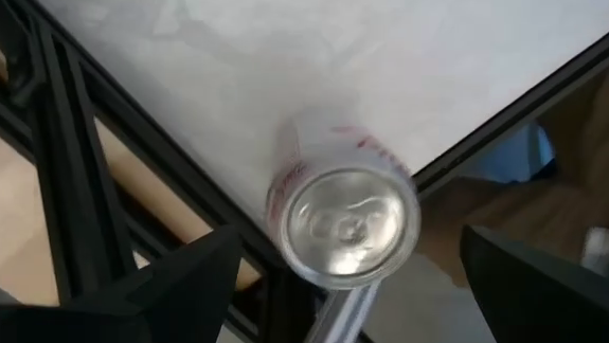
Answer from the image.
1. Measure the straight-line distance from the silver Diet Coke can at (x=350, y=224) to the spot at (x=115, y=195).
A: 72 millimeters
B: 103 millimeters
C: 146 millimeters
B: 103 millimeters
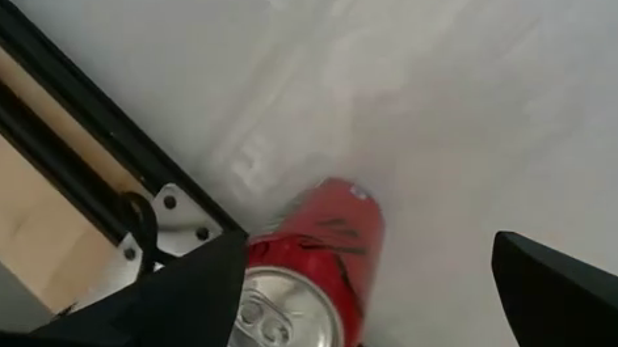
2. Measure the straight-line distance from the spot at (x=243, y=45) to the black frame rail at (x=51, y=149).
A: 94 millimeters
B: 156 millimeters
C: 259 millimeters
B: 156 millimeters
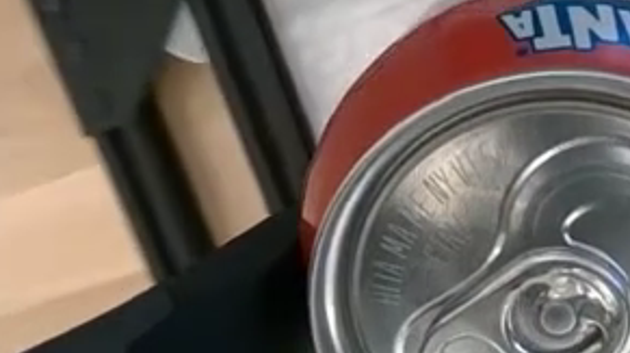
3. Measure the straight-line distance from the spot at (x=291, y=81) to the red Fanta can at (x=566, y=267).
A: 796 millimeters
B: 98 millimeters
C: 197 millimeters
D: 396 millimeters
C: 197 millimeters
